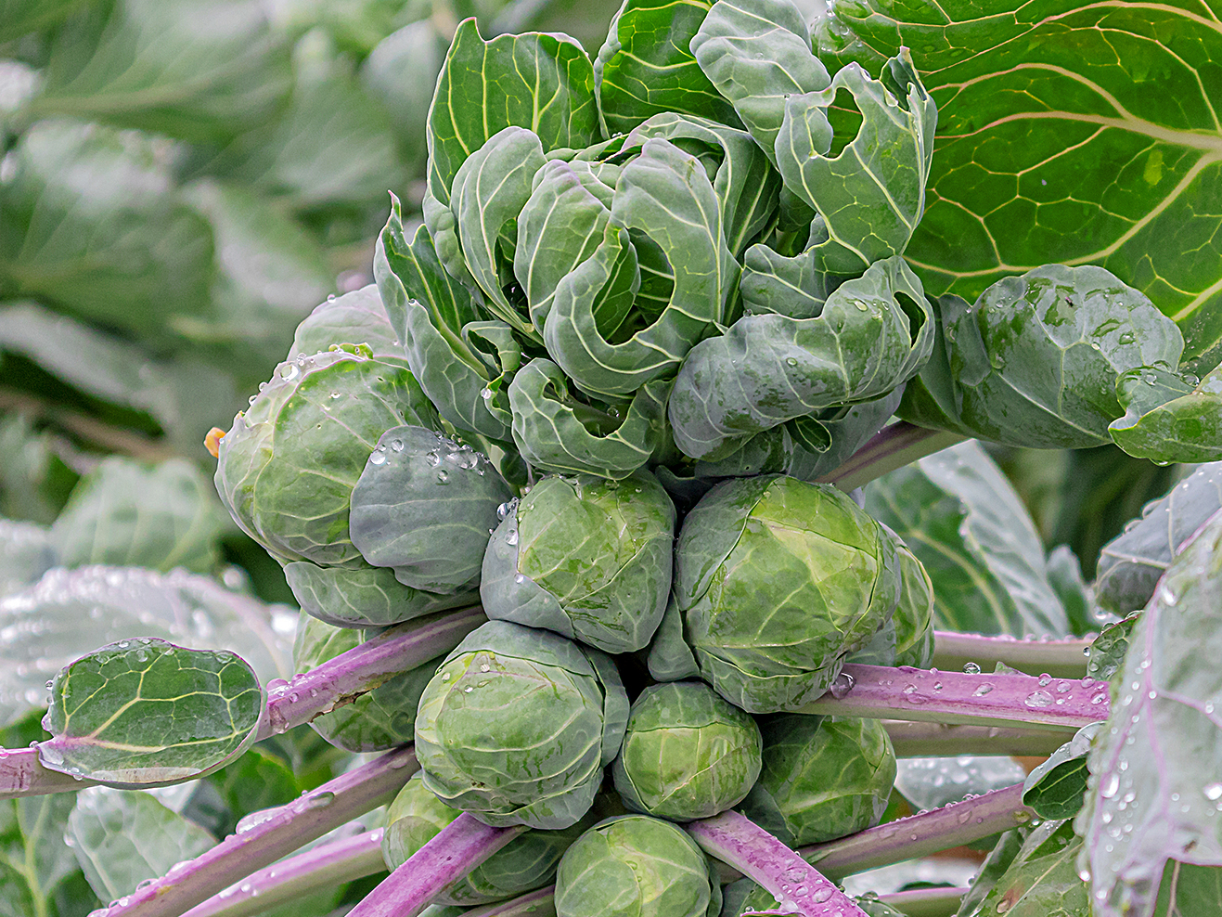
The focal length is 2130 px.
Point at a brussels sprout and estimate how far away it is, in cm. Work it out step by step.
Position in the image: (781, 587)
Edge pixels: (743, 707), (812, 485)
Apparent size = sqrt((812 - 743)^2 + (707 - 485)^2) = 232 px
Real size: about 4.6 cm
Depth = focal length * real size / apparent size = 2130 * 4.6 / 232 = 42.2 cm
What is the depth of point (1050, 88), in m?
0.454
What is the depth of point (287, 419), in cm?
42.8
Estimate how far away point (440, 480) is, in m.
0.429
